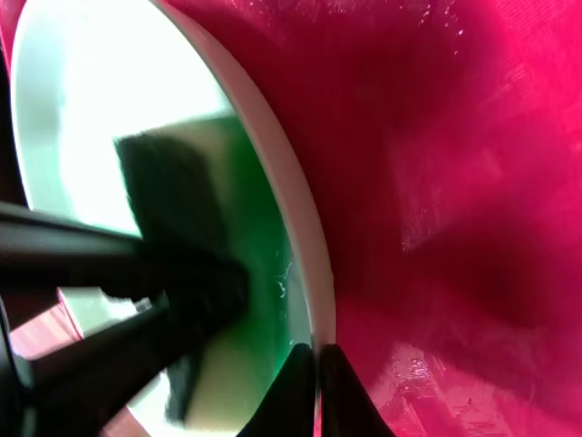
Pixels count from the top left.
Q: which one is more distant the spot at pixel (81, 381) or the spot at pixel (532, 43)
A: the spot at pixel (81, 381)
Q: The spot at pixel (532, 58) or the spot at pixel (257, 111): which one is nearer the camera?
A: the spot at pixel (532, 58)
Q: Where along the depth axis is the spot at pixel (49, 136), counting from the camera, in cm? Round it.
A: about 18 centimeters
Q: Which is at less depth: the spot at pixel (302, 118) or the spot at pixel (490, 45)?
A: the spot at pixel (490, 45)
